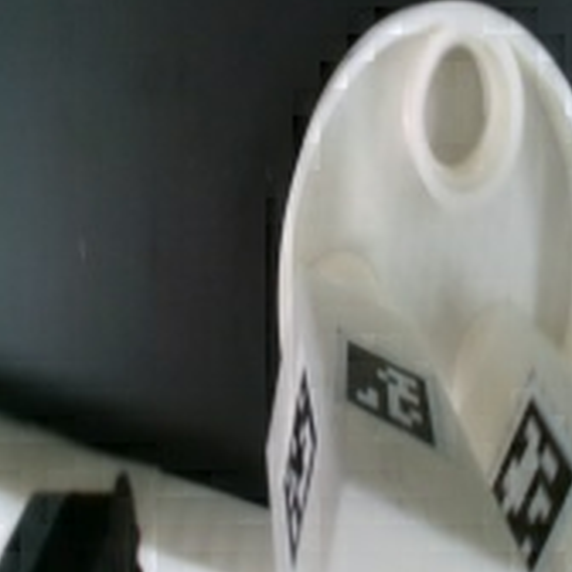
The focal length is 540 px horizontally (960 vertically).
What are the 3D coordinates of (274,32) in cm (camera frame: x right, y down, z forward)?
(-0.4, -4.9, 18.5)

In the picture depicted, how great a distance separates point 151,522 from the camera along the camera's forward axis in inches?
7.58

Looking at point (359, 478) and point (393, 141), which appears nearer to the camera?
point (359, 478)

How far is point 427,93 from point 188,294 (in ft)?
0.31

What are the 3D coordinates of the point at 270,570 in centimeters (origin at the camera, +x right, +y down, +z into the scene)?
(-0.5, 5.5, 18.9)

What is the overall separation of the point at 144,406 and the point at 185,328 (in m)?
0.02

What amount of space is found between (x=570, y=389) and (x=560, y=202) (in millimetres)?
47

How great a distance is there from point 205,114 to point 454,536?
0.13 meters

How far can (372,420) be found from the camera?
0.11 meters

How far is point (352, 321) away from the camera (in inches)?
5.48

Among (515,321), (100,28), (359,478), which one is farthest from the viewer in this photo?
(100,28)

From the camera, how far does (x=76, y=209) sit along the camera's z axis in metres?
0.20

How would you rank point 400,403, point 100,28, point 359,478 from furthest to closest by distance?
point 100,28
point 400,403
point 359,478

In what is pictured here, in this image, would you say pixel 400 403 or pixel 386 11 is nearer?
pixel 400 403

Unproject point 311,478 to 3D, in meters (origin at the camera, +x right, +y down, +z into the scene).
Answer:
(0.006, 0.024, 0.118)

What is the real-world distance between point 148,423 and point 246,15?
9.5 cm

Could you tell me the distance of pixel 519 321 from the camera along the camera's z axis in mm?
168

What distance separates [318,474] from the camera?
11.3 cm

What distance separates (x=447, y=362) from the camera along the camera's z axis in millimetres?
187

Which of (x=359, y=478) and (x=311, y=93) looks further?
(x=311, y=93)

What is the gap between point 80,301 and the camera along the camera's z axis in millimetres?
207

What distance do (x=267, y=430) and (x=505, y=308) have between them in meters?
0.09

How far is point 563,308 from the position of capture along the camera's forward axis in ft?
0.58
